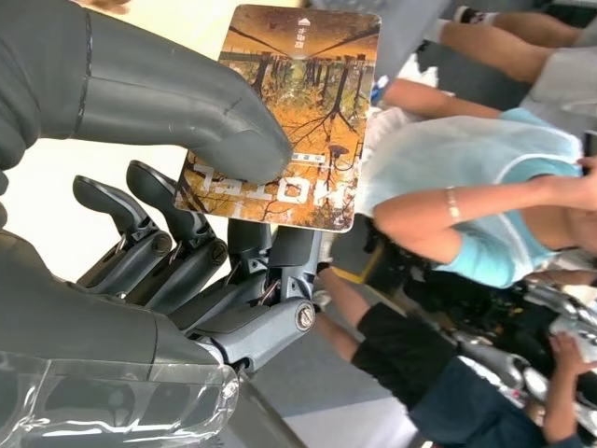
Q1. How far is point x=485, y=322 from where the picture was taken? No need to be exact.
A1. 1.7 metres

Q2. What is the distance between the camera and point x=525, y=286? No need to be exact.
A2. 1.9 metres

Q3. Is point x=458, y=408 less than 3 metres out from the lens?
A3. yes

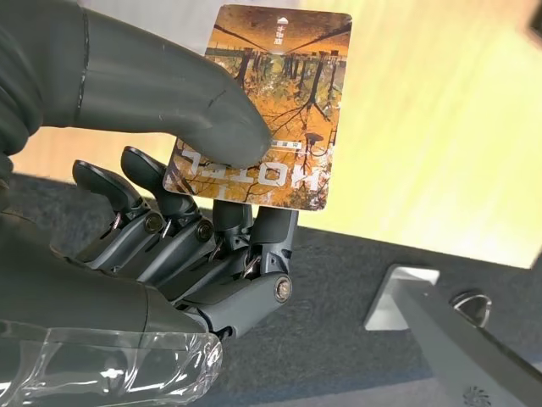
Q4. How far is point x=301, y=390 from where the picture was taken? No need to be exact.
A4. 1.6 metres

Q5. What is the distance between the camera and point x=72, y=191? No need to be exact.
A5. 0.9 metres

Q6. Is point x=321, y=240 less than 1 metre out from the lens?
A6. no

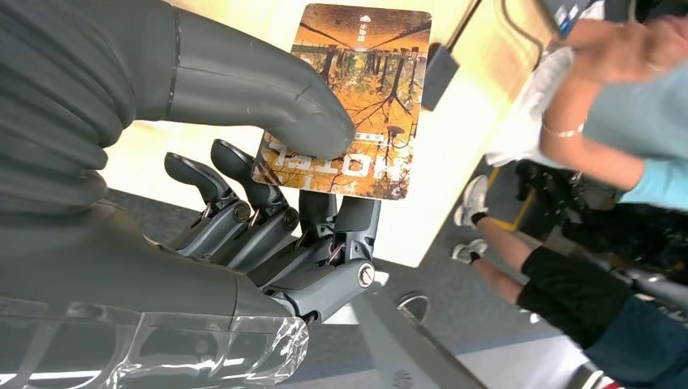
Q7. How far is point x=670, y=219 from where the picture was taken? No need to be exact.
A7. 1.5 metres

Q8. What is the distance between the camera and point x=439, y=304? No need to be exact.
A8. 2.2 metres

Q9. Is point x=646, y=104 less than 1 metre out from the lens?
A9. yes

